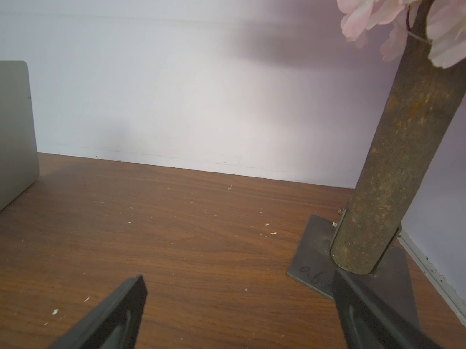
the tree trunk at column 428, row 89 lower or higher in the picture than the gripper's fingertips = higher
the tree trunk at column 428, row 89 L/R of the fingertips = right
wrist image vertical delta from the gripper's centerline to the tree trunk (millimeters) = 73 up
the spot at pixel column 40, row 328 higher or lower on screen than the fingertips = lower
